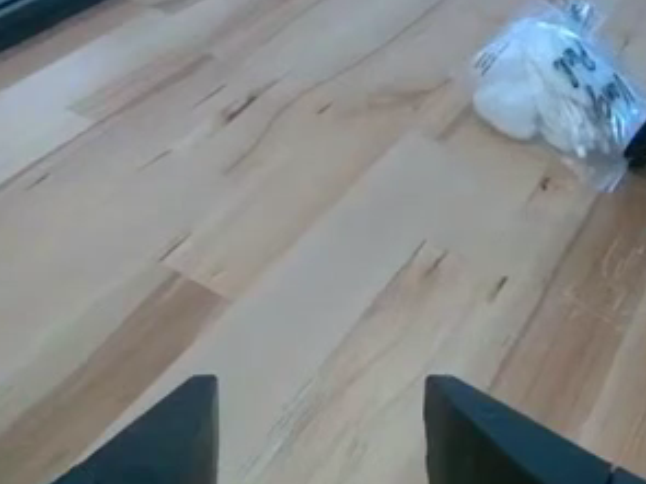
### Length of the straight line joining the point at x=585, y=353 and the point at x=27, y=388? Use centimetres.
roughly 20.6 centimetres

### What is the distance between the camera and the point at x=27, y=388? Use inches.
Around 9.5 inches.

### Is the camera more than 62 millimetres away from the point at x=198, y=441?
Yes.

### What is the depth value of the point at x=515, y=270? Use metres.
Maybe 0.304 metres.

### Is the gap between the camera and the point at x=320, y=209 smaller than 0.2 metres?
No.

